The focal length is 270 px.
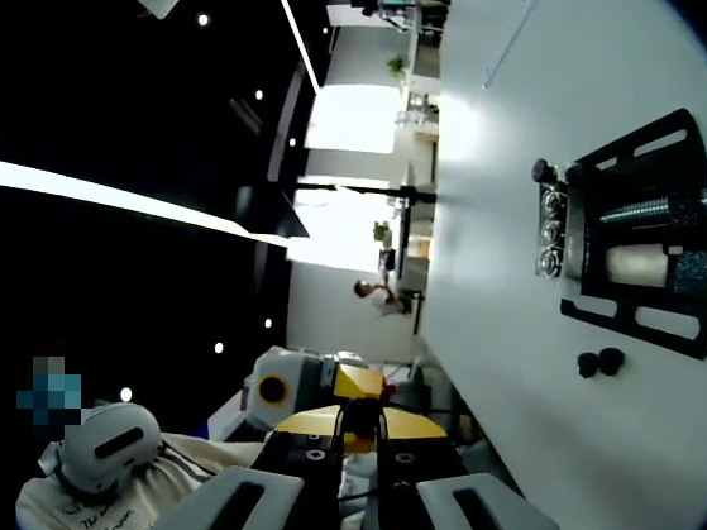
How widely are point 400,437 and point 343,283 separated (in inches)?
171.60

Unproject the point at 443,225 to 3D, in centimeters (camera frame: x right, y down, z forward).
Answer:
(25.3, -11.2, 72.2)

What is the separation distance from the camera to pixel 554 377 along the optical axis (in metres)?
0.17

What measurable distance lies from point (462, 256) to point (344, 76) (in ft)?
17.01

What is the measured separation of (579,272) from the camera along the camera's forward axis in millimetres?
130

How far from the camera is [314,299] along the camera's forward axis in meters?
4.50

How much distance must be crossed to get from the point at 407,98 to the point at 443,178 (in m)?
3.73

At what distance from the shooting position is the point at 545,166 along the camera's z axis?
0.480ft

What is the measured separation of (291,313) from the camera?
457.6 cm

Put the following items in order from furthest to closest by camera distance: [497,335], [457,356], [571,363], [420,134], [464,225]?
[420,134] → [464,225] → [457,356] → [497,335] → [571,363]

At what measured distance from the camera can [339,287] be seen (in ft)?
14.57

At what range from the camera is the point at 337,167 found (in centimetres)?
443.3

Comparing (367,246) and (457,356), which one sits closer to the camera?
(457,356)

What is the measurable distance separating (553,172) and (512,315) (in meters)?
0.20

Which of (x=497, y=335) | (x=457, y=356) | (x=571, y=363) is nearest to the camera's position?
(x=571, y=363)

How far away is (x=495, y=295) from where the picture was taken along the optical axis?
0.34 m

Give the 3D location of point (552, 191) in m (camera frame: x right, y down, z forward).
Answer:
(0.149, -0.058, 0.156)

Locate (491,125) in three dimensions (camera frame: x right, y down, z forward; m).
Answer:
(0.241, -0.248, 0.381)

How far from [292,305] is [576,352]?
4620 mm

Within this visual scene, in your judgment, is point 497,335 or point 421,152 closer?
point 497,335

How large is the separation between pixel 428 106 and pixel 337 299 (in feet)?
11.66

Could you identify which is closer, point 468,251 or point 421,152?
point 468,251

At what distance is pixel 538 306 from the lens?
0.754 feet
